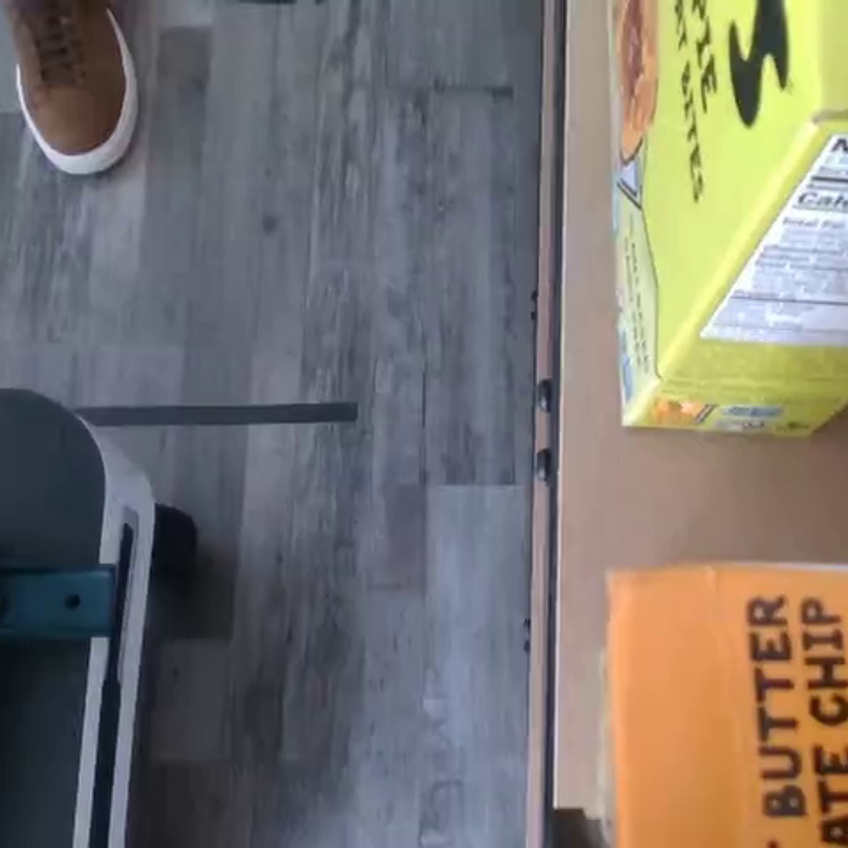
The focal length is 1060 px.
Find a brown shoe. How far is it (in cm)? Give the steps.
Location: (69, 78)
Edge pixels: (19, 91), (134, 76)
Size in pixels = sqrt((134 - 19)**2 + (91 - 76)**2) = 116 px
Physical size ~ 11.0 cm
Depth = focal length * physical size / size in pixels = 1060 * 11.0 / 116 = 100.5 cm
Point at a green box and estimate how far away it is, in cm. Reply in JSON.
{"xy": [792, 228], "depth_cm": 15.8}
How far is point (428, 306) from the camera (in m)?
1.048
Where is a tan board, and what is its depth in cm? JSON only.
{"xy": [843, 486], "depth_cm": 27.1}
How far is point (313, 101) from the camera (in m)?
1.106
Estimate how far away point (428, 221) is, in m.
1.072
